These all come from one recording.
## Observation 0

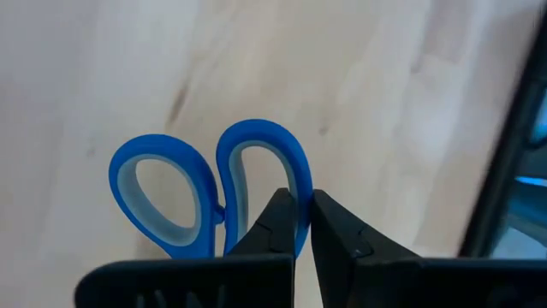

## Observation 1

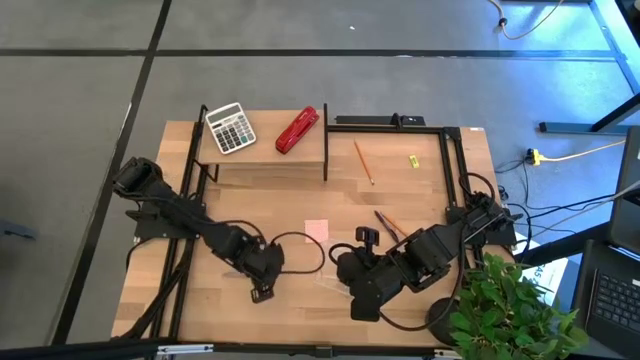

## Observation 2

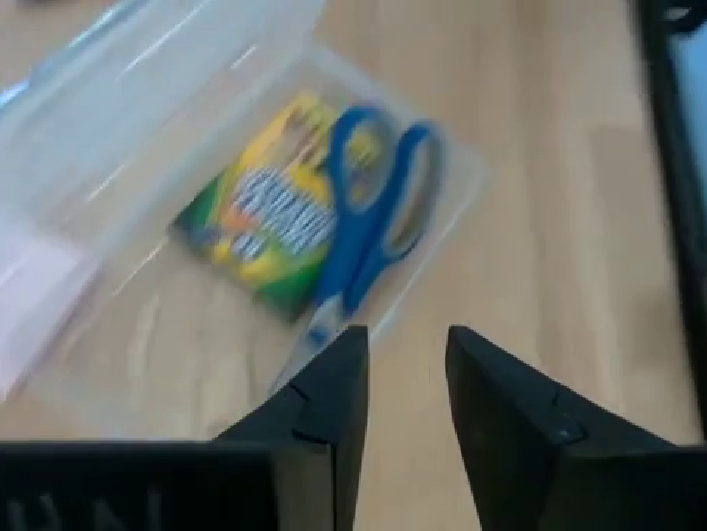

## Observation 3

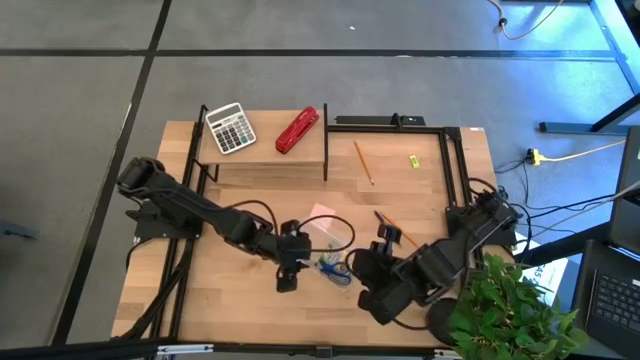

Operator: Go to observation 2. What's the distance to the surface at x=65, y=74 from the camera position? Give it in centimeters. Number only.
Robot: 27.6
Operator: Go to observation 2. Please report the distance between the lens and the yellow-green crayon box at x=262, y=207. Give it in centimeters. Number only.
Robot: 23.7
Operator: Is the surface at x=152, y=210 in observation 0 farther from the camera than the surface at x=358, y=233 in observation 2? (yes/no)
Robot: No
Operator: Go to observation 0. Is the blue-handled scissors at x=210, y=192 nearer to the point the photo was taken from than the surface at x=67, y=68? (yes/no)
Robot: Yes
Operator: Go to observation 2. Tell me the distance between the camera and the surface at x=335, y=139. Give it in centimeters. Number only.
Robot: 24.8
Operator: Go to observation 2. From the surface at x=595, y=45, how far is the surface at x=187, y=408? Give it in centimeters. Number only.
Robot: 36.1
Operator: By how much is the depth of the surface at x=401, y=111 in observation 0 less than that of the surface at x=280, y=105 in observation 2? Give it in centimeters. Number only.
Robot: 9.8
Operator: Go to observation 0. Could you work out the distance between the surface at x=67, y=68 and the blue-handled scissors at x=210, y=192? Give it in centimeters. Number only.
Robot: 10.5
